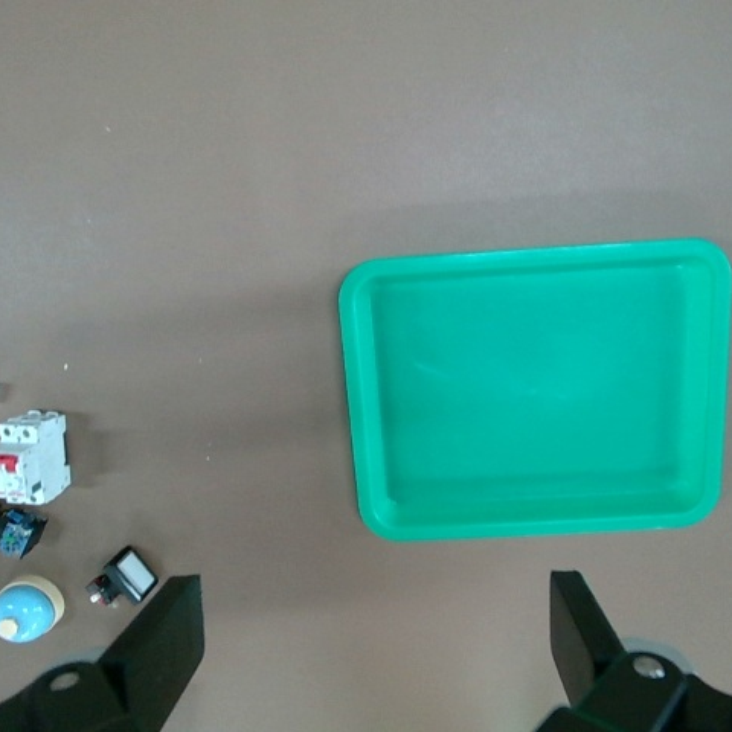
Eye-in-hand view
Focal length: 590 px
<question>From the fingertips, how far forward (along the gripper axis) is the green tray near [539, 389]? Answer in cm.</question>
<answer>38</answer>
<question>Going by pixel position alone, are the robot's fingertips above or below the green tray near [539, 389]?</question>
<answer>below</answer>
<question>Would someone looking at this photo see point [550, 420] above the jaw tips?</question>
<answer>yes</answer>
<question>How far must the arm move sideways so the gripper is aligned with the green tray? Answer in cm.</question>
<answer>right 13</answer>
